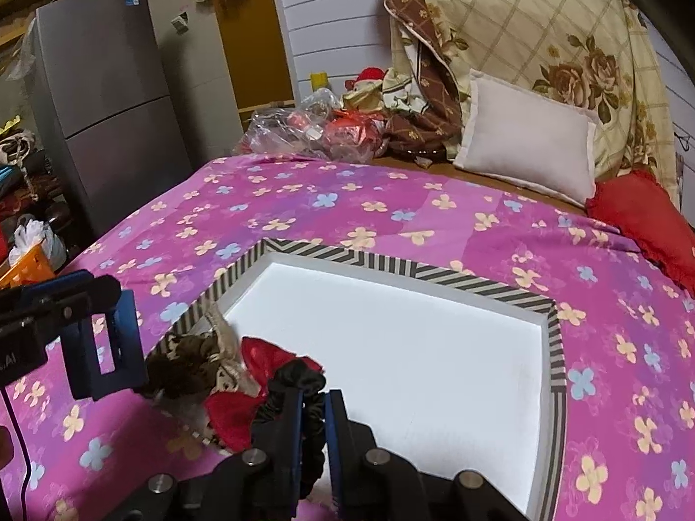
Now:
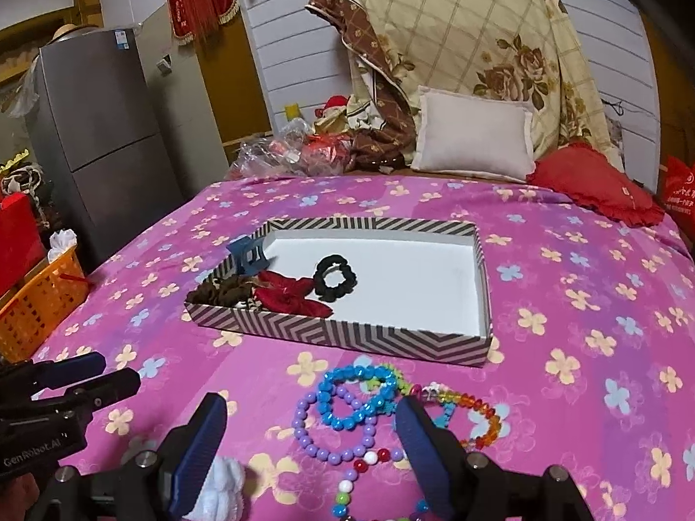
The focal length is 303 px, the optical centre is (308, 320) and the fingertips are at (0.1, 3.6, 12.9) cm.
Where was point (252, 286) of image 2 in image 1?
[218, 371]
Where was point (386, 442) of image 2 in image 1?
out of view
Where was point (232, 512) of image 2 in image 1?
out of view
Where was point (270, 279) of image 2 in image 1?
[246, 355]
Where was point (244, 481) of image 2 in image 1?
out of view
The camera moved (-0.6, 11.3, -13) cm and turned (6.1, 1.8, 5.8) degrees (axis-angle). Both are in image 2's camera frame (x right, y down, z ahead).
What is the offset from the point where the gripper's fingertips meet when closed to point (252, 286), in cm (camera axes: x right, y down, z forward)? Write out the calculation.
Match in image 1: (218, 371)
Lens distortion: small
Corrected for the turn = (218, 371) rotated by (-6.1, -1.8, -5.8) degrees = (213, 415)
Shift in y = 415 - 286 = 129 px
Pixels from centre = 415 - 320 = 95 px
Depth = (focal length * move down - pixels from centre * move ahead) / shift = (303 * 11.3 - 95 * (-13)) / 129 = (3423.9 - (-1235)) / 129 = 4658.9 / 129 = 36.1 cm
Right of the camera = (x - centre x) * depth / focal length = (252 - 308) * 36.1 / 303 = -6.7 cm
Down from the camera = (y - centre y) * depth / focal length = (286 - 320) * 36.1 / 303 = -4.1 cm
From the fingertips = (right, down, depth) - fingertips = (-6.7, -4.1, 36.1) - (0.1, 3.6, 12.9) = (-6.8, -7.7, 23.2) cm
Between the fingers? no
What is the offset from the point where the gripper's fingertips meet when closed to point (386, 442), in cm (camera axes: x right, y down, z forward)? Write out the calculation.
Match in image 1: out of view, so can't triangulate
Estimated depth: about 20.3 cm
Right of the camera: about 5.8 cm
Down from the camera: about 9.0 cm
From the fingertips = (right, down, depth) - fingertips = (5.8, 9.0, 20.3) - (0.1, 3.6, 12.9) = (5.7, 5.4, 7.4) cm
Between the fingers? no
